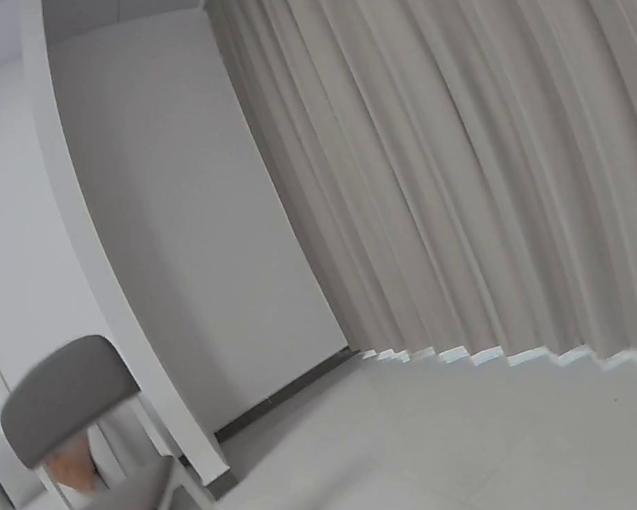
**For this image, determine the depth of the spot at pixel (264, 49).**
Approx. 219 centimetres

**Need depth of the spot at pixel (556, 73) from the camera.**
Approx. 88 centimetres

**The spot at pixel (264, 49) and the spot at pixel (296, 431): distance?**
Approx. 215 centimetres

